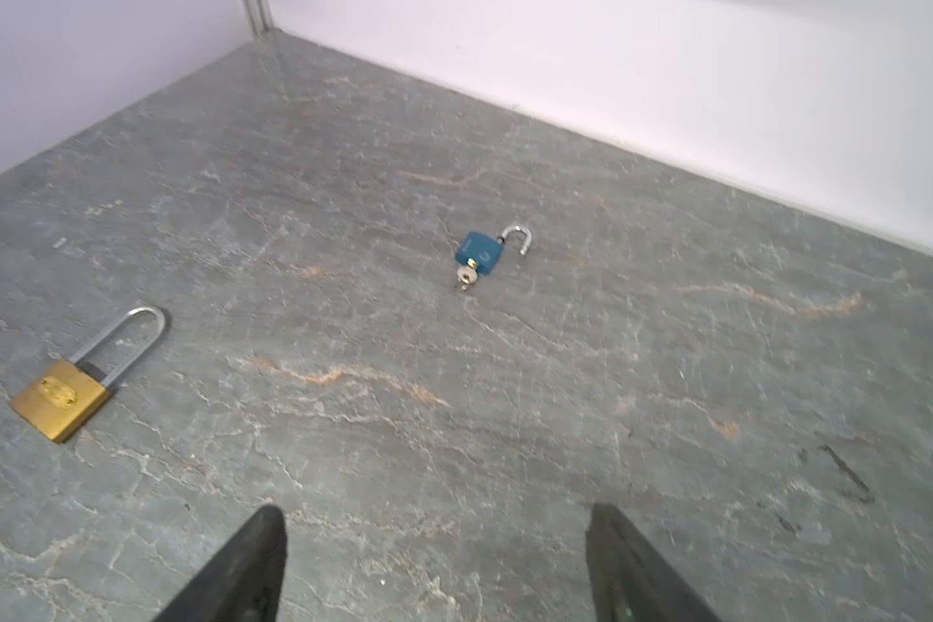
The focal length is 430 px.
Rotate this image 180 degrees: would the blue padlock at pixel (478,253) then appear lower than the brass padlock at pixel (57,403)?
Answer: yes
If the blue padlock at pixel (478,253) were pushed straight away from the brass padlock at pixel (57,403), which way would it move from the camera's view, right or left?
Answer: right
Which way should I slide the crop box to centre the brass padlock at pixel (57,403), left or right?
Answer: left
If each object's y is its pixel distance from the top edge of the image, which is nearer zero, the brass padlock at pixel (57,403) or the blue padlock at pixel (478,253)?
Answer: the blue padlock
